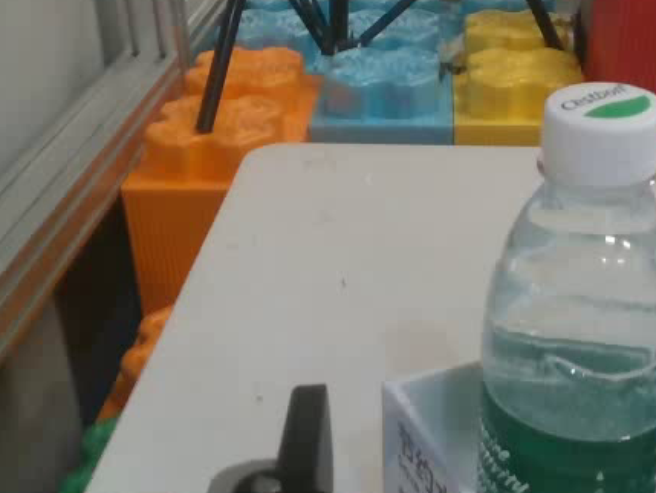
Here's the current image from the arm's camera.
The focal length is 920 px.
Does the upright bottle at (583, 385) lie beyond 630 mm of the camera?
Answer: No.
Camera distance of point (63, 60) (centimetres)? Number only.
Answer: 89.1
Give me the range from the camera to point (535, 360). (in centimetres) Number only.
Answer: 25.7
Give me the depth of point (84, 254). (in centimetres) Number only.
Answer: 96.8
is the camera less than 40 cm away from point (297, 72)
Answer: No.
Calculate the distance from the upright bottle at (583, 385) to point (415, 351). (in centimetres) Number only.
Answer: 20.2
